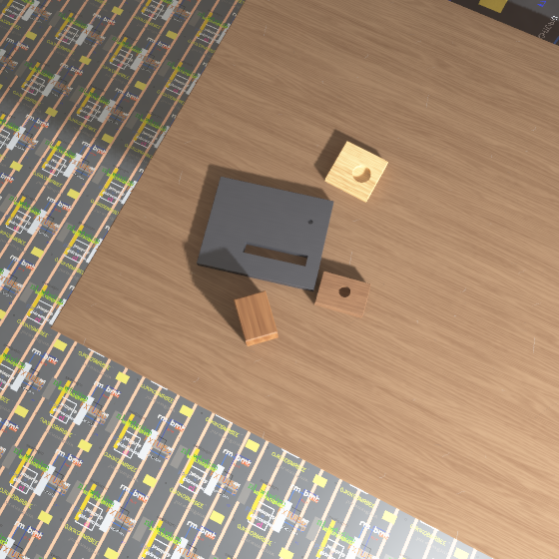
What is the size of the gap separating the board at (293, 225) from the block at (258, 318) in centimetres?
2 cm
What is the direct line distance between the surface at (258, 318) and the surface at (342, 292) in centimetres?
12 cm
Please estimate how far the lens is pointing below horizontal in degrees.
77°
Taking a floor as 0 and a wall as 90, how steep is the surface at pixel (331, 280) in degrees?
0°
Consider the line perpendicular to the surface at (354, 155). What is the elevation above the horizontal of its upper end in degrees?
90°
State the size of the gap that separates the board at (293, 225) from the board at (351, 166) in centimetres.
2 cm
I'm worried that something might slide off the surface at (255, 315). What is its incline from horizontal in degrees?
0°
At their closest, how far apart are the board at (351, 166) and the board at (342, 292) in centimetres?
11 cm
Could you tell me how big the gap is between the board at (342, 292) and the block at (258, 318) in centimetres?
5 cm
